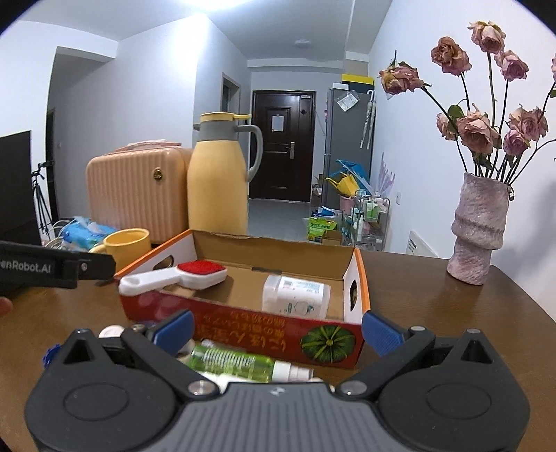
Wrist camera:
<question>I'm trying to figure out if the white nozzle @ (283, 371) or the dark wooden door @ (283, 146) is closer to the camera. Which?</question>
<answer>Should be the white nozzle.</answer>
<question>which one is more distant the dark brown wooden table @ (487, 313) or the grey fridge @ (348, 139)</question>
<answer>Probably the grey fridge.</answer>
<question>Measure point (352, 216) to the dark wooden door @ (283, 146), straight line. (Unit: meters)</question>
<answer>2.69 metres or so.</answer>
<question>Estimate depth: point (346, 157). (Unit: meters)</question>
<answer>2.79 metres from the camera.</answer>
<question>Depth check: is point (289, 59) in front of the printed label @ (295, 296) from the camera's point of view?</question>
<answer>no</answer>
